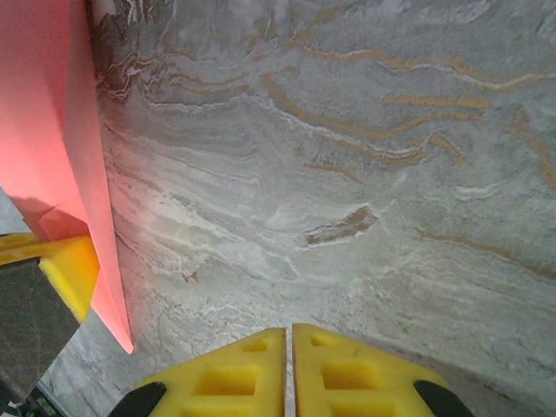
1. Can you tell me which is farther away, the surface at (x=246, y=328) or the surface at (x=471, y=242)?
the surface at (x=246, y=328)
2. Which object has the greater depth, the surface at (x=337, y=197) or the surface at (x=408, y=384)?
the surface at (x=337, y=197)
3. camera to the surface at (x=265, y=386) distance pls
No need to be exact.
6 centimetres
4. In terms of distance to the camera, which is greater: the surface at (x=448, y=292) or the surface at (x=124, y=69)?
the surface at (x=124, y=69)
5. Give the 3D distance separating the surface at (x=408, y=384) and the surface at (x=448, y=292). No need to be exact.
3 centimetres
